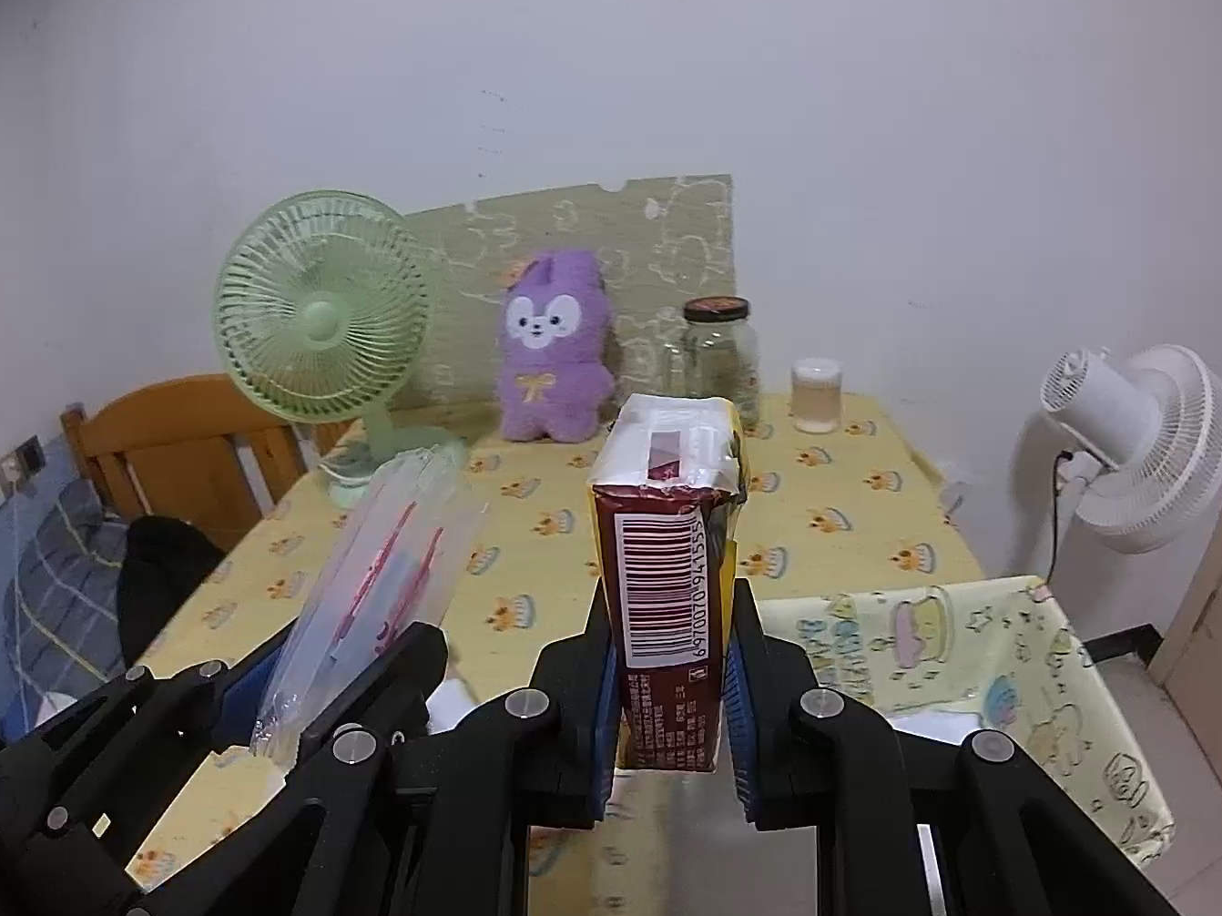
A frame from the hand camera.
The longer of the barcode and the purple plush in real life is the purple plush.
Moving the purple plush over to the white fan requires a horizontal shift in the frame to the right.
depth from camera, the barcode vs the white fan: closer
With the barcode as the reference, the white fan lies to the right in the picture.
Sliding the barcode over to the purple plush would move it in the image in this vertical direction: up.
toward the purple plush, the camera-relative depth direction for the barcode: farther
